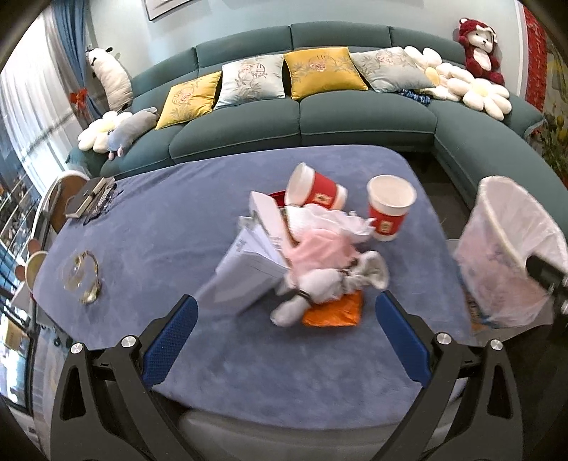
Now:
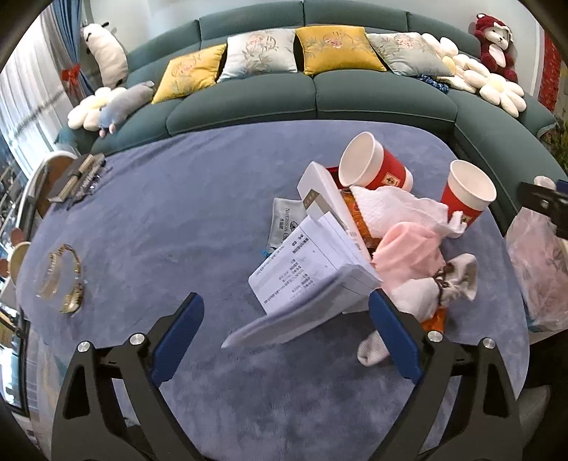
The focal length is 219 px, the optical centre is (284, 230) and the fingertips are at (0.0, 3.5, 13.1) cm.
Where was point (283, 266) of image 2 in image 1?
[232, 260]
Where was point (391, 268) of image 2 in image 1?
[301, 261]
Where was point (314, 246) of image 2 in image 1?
[248, 246]
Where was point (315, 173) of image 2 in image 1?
[253, 200]
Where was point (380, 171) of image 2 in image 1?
[310, 192]
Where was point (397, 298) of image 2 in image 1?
[302, 281]
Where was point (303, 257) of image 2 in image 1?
[242, 254]
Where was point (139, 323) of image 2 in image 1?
[144, 307]
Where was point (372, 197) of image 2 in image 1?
[297, 212]
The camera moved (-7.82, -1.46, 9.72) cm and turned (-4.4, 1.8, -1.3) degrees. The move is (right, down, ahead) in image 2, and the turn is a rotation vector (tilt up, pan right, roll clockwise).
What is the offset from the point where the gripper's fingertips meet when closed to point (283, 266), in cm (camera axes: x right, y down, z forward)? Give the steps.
In image 1: (232, 260)
Lens distortion: small
With the camera's turn undone = (232, 260) rotated by (4.4, -1.8, 1.3) degrees = (225, 242)
Shift in x = 225 - 283 = -58 px
Pixels from centre = 225 - 284 = -59 px
Depth = (focal length * move right - pixels from centre * move ahead) / shift = (219 * (-7.82) - (-59) * 9.72) / (-58) = (-1712.58 - (-573.48)) / (-58) = -1139.1 / (-58) = 19.6 cm
Right of the camera = (x - centre x) * depth / focal length = (283 - 284) * 19.6 / 219 = -0.1 cm
Down from the camera = (y - centre y) * depth / focal length = (266 - 230) * 19.6 / 219 = 3.2 cm
Offset = (right, down, depth) - fingertips = (-0.1, 3.2, 19.6) - (0.0, 3.5, 13.1) = (-0.1, -0.3, 6.5) cm
Between the fingers? no
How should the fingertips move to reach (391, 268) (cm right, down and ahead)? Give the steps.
In image 1: (301, 261)
Lens distortion: too large to triangulate
Depth by eye ~ 16.6 cm
Right of the camera ~ 8.9 cm
Down from the camera ~ 3.3 cm
Offset = (right, down, depth) - fingertips = (8.9, 3.3, 16.6) - (0.0, 3.5, 13.1) = (8.9, -0.2, 3.5) cm
Between the fingers? no
